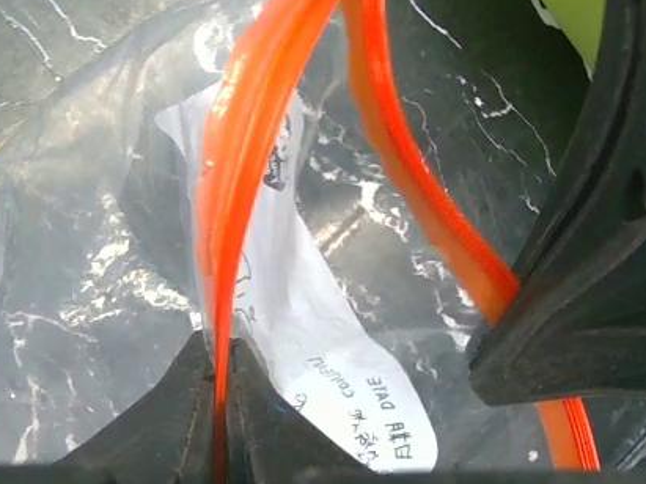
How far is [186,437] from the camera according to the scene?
0.283 ft

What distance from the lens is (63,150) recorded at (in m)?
0.274

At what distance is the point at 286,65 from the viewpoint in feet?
0.392

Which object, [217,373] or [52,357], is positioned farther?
[52,357]

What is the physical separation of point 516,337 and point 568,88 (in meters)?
0.244

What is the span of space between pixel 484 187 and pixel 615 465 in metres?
0.165

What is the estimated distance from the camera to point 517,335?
0.157 meters

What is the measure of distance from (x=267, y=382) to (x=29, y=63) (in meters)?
0.226

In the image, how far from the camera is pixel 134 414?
0.094 meters

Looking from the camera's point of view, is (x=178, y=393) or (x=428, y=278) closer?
(x=178, y=393)

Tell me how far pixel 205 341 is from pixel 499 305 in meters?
0.070

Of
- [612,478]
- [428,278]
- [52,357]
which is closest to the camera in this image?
[612,478]

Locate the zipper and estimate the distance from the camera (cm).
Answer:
(252, 121), 11.8 cm

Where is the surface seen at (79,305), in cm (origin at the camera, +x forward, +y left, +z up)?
(26.7, 10.0, -2.6)

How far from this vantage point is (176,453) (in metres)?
0.080

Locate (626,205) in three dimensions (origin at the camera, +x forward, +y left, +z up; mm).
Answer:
(125, -52, 6)

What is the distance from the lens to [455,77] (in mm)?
345

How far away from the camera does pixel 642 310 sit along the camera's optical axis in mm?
145
